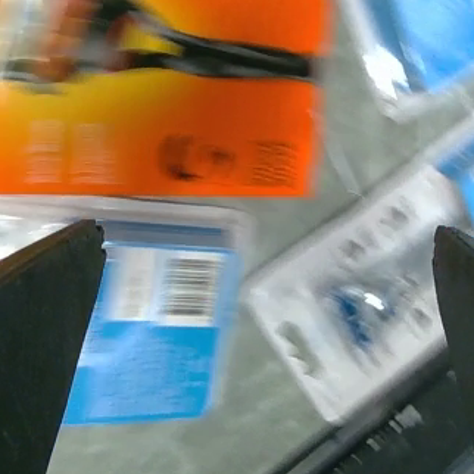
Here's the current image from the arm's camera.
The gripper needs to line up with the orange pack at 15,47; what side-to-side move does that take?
Left: 9.0 centimeters.
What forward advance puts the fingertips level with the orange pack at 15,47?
7.6 centimeters.
